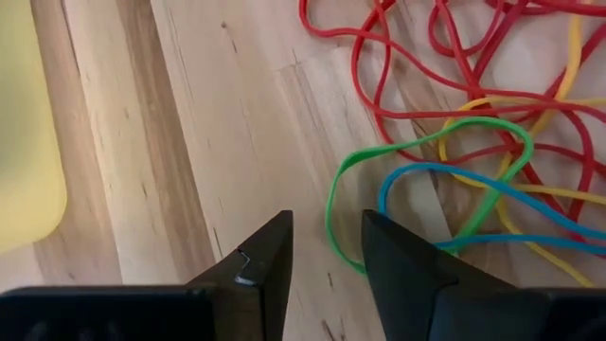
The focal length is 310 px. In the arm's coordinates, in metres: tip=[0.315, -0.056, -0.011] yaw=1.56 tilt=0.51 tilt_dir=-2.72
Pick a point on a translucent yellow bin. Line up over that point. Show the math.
Translucent yellow bin: at (32, 181)
Going straight down, the gripper lands at: (334, 226)
Gap right in the picture ≈ -0.122 m
Gap up in the picture ≈ 0.018 m
Picture right, in the arm's axes = (cos(yaw), sin(yaw)) = (cos(1.56), sin(1.56)) = (0.011, 1.000)
Picture up, in the arm's axes = (-sin(yaw), cos(yaw)) = (-1.000, 0.011)
Move = gap right × picture right + gap up × picture up = -0.122 × (0.011, 1.000) + 0.018 × (-1.000, 0.011) = (-0.019, -0.122) m
New position = tip + move = (0.315, -0.056) + (-0.019, -0.122) = (0.296, -0.178) m
Length of the move = √((-0.019)² + (-0.122)²) = 0.123 m
Already lined up (within 0.02 m)? 0.123 ≥ 0.02, so no
